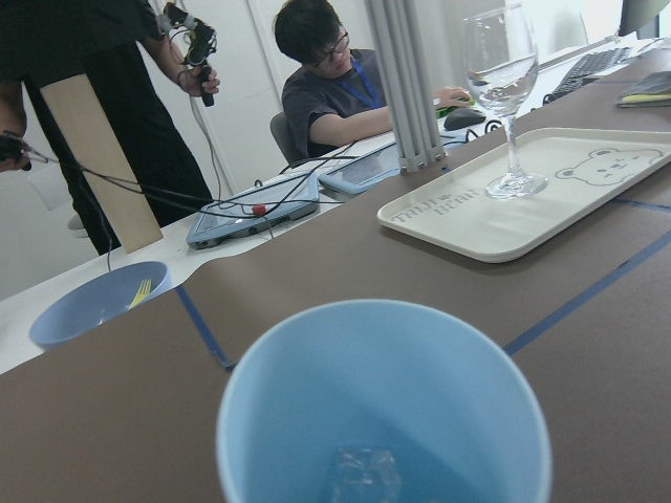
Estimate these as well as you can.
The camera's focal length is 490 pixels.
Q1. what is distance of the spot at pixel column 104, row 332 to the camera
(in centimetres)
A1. 56.8 centimetres.

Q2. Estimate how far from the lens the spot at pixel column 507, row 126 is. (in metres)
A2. 0.546 metres.

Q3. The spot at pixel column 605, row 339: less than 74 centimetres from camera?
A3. Yep.

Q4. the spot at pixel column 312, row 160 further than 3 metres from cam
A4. Nope.

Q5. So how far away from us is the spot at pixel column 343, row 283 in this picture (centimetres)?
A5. 50.1 centimetres.

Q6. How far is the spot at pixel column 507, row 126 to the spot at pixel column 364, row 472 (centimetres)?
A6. 45.9 centimetres.

